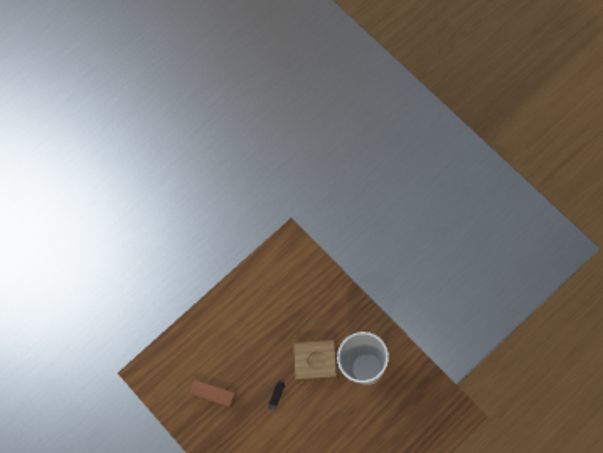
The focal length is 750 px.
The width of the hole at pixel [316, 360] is 3 cm.
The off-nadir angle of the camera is 21 deg.
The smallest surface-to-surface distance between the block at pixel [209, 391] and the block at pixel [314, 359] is 9 cm.
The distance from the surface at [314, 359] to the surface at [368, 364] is 8 cm.
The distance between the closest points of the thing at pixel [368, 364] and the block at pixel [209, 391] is 17 cm.
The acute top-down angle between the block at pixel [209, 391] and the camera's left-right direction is 19 deg.
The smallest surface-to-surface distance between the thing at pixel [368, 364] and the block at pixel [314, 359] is 2 cm.
